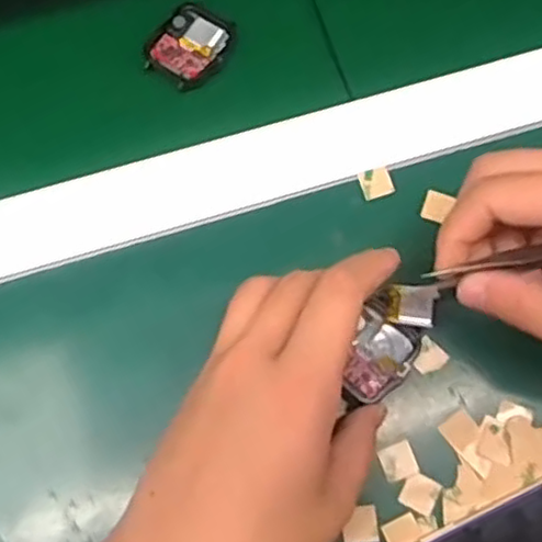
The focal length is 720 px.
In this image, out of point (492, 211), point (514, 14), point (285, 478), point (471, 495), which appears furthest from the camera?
point (514, 14)

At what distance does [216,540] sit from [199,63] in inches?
9.40

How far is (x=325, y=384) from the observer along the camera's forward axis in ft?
0.863

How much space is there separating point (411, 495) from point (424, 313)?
81mm

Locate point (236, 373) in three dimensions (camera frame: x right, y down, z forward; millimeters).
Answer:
(-13, 38, 269)

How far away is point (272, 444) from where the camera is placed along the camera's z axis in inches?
10.08

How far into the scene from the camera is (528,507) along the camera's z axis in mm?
315

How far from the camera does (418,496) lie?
1.058 ft

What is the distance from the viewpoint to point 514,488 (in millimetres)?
323

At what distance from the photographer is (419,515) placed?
0.320 meters

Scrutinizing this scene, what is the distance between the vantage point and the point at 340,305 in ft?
0.894

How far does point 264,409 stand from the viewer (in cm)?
25.9

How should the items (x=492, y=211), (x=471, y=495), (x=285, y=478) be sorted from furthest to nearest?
(x=471, y=495), (x=492, y=211), (x=285, y=478)

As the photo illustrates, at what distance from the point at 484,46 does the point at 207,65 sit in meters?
0.385

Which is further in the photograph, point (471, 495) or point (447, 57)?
point (447, 57)

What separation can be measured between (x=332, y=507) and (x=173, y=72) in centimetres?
22.9

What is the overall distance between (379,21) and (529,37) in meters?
0.141

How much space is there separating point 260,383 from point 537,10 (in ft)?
1.665

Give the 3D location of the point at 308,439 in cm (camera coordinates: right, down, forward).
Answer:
(1.3, 6.0, 25.9)

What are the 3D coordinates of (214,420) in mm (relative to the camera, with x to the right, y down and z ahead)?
(-21, 55, 265)

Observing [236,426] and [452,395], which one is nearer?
[236,426]

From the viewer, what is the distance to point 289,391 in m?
0.261
